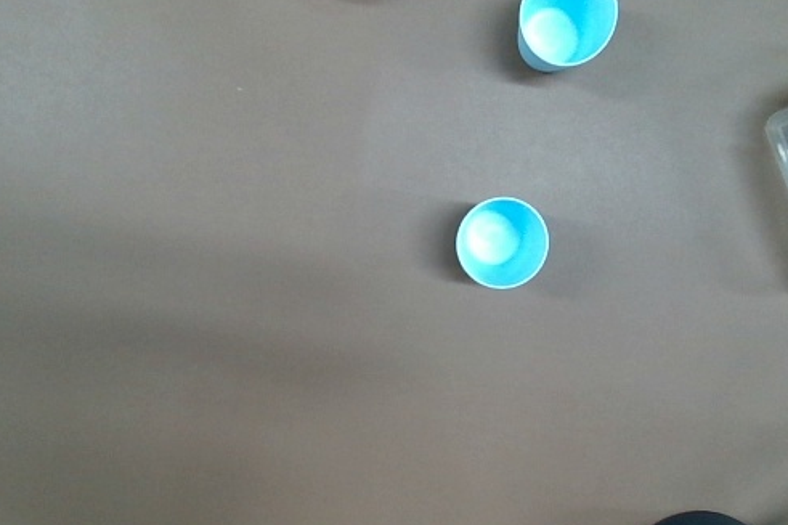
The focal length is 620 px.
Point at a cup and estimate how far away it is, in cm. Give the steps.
Position in the image: (568, 4)
Edge pixels: (519, 16), (617, 16)
Size in the image = 617 - 519 = 98 px
Real size: about 8.5 cm
Distance = focal length * real size / size in the image = 620 * 8.5 / 98 = 53.8 cm
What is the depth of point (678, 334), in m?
0.615
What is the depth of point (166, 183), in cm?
60.3
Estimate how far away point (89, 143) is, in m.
0.597
